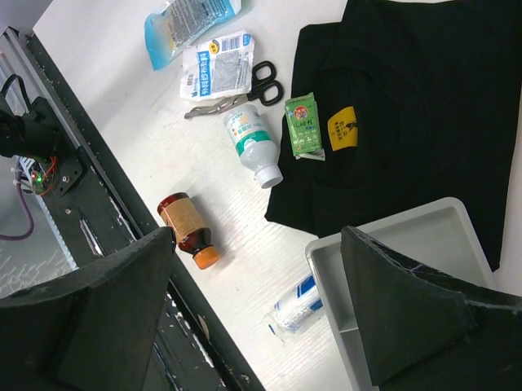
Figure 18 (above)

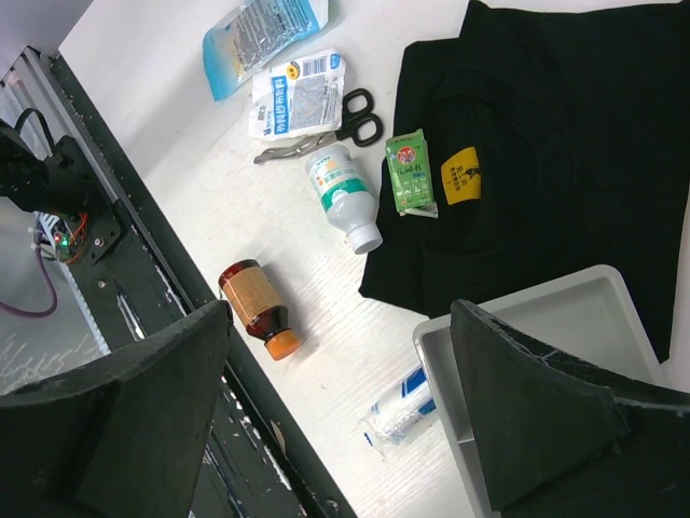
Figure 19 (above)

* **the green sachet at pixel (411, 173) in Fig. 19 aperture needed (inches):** 1.3
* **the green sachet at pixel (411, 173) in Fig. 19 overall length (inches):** 2.7
